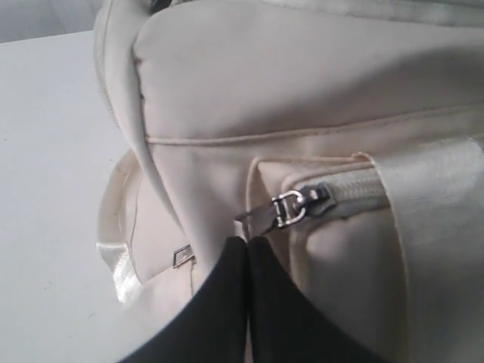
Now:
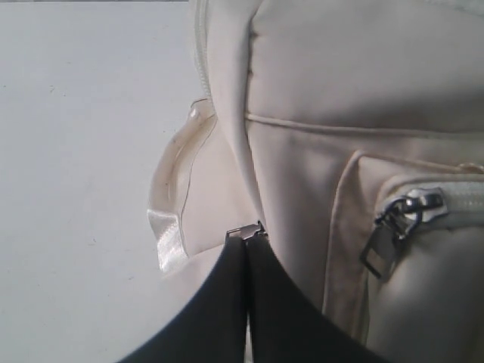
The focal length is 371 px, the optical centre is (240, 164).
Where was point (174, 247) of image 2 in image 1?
[127, 276]
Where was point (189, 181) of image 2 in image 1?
[136, 206]
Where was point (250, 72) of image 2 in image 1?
[142, 97]
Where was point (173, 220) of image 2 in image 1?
[123, 249]
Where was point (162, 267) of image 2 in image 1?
[120, 298]
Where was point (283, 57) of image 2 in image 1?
[169, 79]
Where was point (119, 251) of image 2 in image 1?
[75, 290]
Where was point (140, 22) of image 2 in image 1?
[77, 53]
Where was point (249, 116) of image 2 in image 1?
[149, 139]
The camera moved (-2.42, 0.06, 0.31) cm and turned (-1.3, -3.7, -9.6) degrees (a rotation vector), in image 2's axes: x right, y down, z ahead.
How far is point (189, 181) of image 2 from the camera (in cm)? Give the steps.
In image 1: (136, 206)
Lens distortion: small
Corrected for the turn = (136, 206) rotated by (1.3, 3.7, 9.6) degrees = (157, 181)
Shift in x = 157 - 189 = -32 px
Pixels from centre = 157 - 240 = -83 px
Depth = (focal length * move right - pixels from centre * move ahead) / shift = (371 * (-2.42) - (-83) * 0.31) / (-32) = (-897.82 - (-25.73)) / (-32) = -872.09 / (-32) = 27.3 cm
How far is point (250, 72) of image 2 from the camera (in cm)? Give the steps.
In image 1: (142, 97)
Lens distortion: small
Corrected for the turn = (142, 97) rotated by (1.3, 3.7, 9.6) degrees = (180, 76)
Shift in x = 180 - 250 = -70 px
Pixels from centre = 180 - 240 = -60 px
Depth = (focal length * move right - pixels from centre * move ahead) / shift = (371 * (-2.42) - (-60) * 0.31) / (-70) = (-897.82 - (-18.6)) / (-70) = -879.22 / (-70) = 12.6 cm
